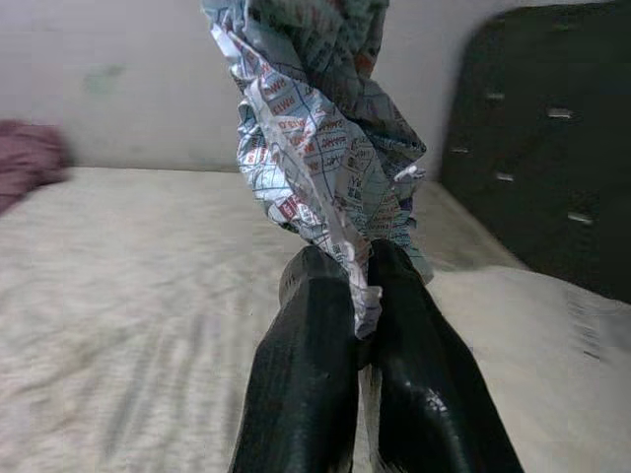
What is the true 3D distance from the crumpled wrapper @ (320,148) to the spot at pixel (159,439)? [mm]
approx 537 mm

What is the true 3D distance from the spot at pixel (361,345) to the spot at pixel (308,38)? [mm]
approx 66 mm

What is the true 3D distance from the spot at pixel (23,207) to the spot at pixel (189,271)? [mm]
approx 538 mm

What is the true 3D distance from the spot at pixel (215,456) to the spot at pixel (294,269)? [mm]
approx 496 mm

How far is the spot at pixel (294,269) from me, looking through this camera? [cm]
About 8.1 cm from the camera.

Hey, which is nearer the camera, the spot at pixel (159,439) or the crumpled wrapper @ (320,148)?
The crumpled wrapper @ (320,148) sits closer.

